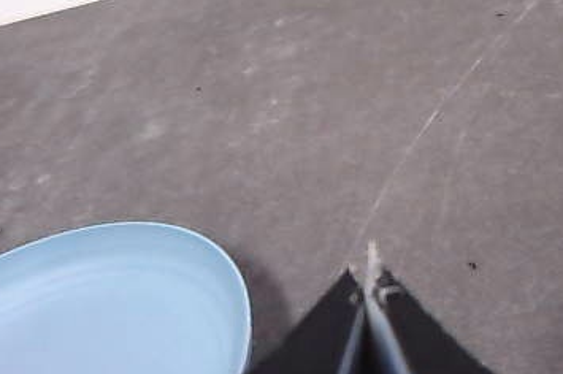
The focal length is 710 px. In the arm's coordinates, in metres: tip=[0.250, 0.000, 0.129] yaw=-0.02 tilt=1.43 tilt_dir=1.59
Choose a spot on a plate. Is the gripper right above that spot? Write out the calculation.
Plate: pixel (40, 357)
Spot straight below the gripper: below the picture
Offset right in the picture ≈ -0.173 m
Offset up in the picture ≈ 0.127 m
Picture right, in the arm's axes = (cos(yaw), sin(yaw)) = (cos(-0.02), sin(-0.02)) = (1.000, -0.020)
Picture up, in the arm's axes = (-sin(yaw), cos(yaw)) = (0.020, 1.000)
Move = offset right · picture right + offset up · picture up = -0.173 · (1.000, -0.020) + 0.127 · (0.020, 1.000) = (-0.170, 0.130) m
Goal = tip + move = (0.250, 0.000) + (-0.170, 0.130) = (0.080, 0.130) m
Distance to move = √((-0.170)² + 0.130²) = 0.214 m
Lined up (within 0.02 m)? 0.214 ≥ 0.02, so no
